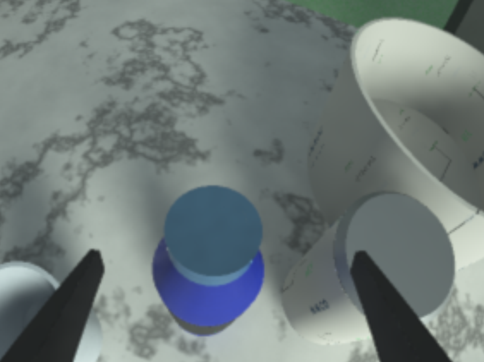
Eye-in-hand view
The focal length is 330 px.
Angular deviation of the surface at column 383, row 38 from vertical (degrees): 0°
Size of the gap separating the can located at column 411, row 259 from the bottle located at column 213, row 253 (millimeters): 33mm
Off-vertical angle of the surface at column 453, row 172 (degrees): 90°
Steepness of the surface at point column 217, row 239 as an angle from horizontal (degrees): 0°
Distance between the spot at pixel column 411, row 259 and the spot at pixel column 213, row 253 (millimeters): 104mm
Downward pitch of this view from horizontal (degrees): 59°
